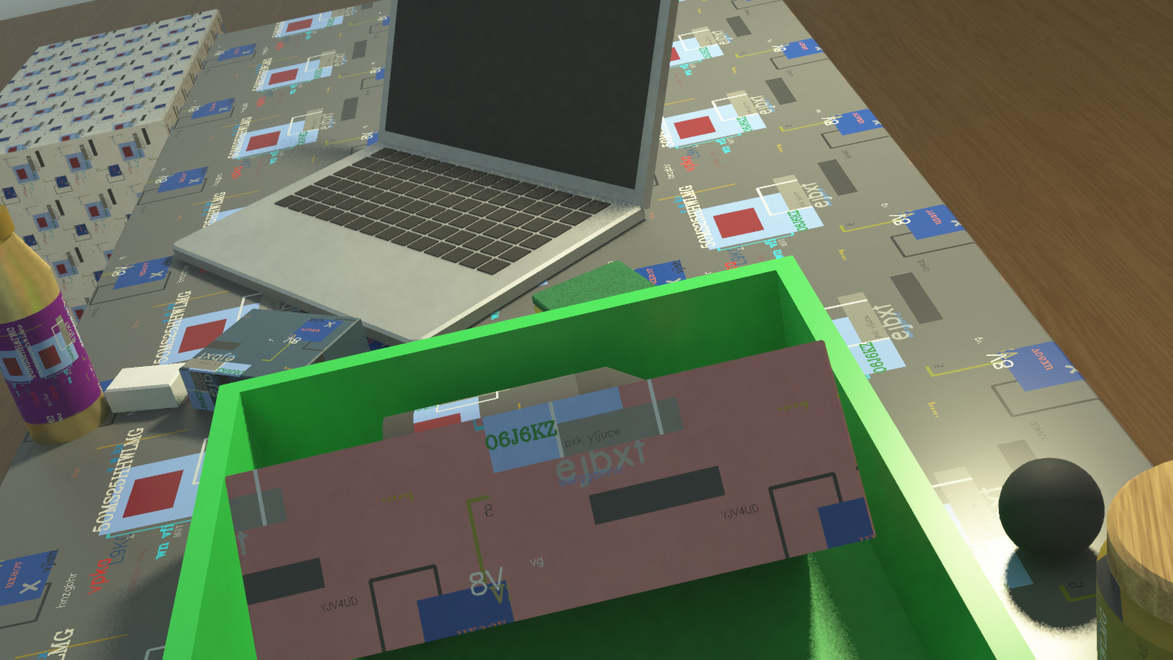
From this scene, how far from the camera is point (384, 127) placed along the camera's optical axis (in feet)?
3.803

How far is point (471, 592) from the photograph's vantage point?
45.8 cm

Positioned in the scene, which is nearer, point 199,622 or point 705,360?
point 199,622

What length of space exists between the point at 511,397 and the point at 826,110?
50.6 cm

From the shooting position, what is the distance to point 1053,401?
69.4 cm

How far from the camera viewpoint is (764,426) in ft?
1.529

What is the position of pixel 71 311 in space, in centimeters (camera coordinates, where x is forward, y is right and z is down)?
(248.9, -91.6, -3.4)

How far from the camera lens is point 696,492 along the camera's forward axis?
46.2 cm

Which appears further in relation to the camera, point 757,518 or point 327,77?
point 327,77

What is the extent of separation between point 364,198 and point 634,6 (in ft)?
0.847

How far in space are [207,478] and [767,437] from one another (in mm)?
291

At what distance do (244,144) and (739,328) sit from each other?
26.91 inches

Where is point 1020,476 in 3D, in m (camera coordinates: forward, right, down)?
(0.586, 0.182, 0.061)

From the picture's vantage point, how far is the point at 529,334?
0.707 m

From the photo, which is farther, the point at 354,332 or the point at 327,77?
the point at 327,77

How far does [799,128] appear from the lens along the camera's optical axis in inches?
41.43

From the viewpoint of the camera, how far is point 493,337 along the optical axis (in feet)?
2.314
